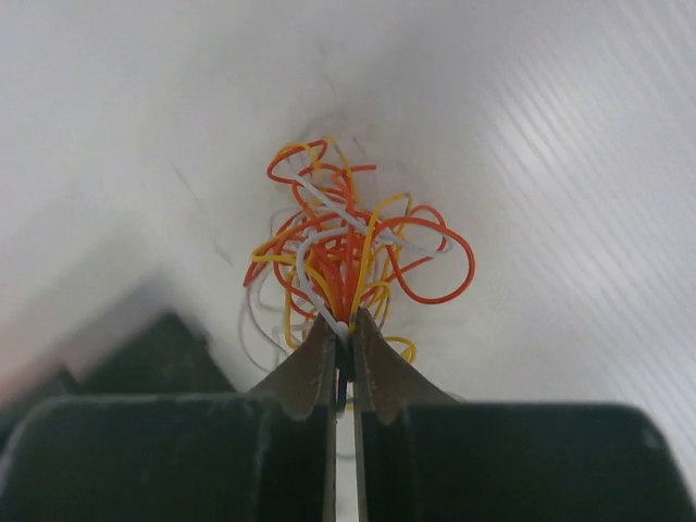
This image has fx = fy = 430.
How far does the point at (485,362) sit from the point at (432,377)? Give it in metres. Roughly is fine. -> 0.03
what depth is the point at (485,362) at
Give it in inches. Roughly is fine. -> 8
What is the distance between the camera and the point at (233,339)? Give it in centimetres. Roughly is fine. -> 24
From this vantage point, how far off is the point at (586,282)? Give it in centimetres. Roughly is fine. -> 18
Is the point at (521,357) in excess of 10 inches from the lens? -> no
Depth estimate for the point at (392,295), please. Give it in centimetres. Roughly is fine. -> 20
